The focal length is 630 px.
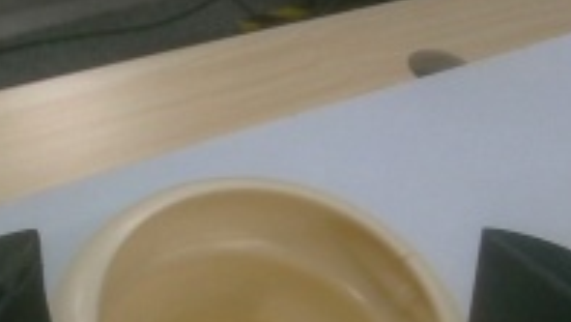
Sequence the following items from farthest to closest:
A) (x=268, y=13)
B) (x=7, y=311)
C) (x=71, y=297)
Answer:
(x=268, y=13) → (x=71, y=297) → (x=7, y=311)

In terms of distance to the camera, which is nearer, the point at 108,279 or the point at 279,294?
the point at 108,279

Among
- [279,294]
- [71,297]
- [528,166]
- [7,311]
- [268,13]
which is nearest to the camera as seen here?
[7,311]

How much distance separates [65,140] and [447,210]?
0.662 ft

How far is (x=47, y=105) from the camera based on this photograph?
34.8cm

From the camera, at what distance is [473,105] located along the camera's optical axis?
1.303 feet

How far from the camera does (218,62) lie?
16.28 inches

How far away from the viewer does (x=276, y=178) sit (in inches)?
12.33

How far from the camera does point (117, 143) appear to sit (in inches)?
13.34

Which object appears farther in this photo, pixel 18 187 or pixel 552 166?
pixel 552 166

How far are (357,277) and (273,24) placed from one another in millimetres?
1551

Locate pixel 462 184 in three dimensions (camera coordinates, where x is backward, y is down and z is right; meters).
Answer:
(-0.342, 0.013, 0.090)

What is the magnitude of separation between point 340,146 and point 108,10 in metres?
1.419

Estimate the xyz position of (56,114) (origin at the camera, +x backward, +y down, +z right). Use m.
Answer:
(-0.345, -0.026, -0.129)

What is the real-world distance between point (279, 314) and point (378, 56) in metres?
0.301

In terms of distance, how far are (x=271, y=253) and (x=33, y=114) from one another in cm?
21.9

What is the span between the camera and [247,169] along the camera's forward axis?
31.3 cm

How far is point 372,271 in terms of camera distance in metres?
0.168

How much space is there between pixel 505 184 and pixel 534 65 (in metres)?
0.132

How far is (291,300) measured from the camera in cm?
18.5

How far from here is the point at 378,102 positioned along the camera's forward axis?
1.239 feet

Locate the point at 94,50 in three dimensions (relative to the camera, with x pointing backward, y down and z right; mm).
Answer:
(-1494, -263, -460)

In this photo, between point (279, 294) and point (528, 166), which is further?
point (528, 166)
